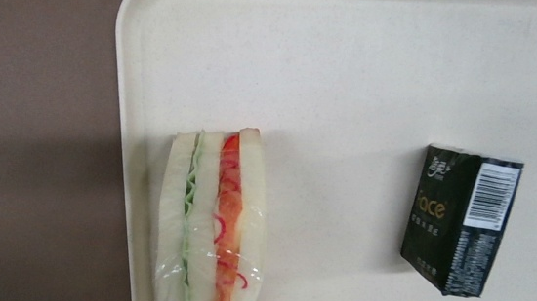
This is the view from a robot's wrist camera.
(1) I'd like to know the width of the small black packet. I need it in cm. Round it.
Solution: 5
(2) Which would the camera see as farther away: the small black packet or the tray?
Solution: tray
